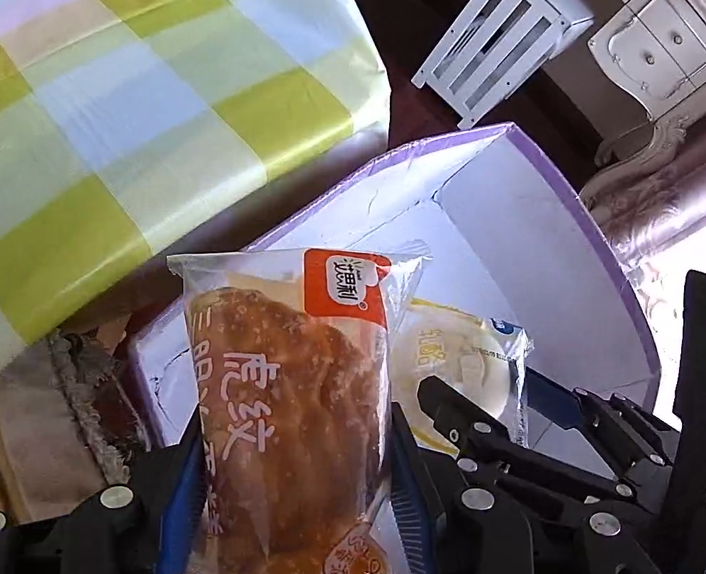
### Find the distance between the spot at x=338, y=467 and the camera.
0.092 m

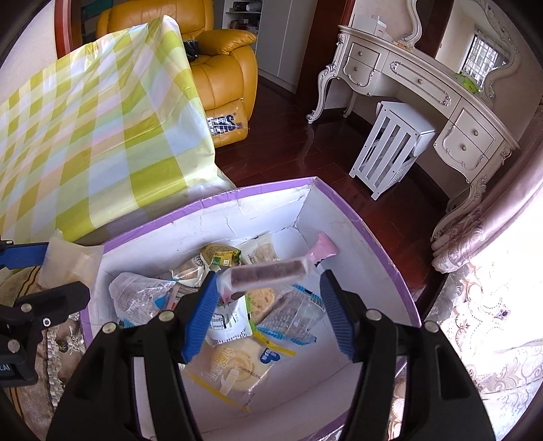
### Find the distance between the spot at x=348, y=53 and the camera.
0.876 m

